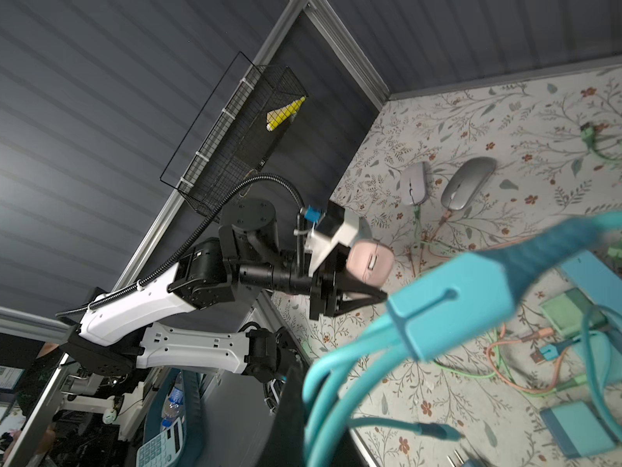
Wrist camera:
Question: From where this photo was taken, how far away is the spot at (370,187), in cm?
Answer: 72.1 centimetres.

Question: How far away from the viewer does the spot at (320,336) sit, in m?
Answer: 0.625 metres.

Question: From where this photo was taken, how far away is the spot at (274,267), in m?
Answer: 0.345 metres.

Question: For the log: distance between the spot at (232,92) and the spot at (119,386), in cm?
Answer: 127.5 centimetres.

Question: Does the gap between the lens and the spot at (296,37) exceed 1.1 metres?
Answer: Nope.

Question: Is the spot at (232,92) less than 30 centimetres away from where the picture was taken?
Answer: Nope.

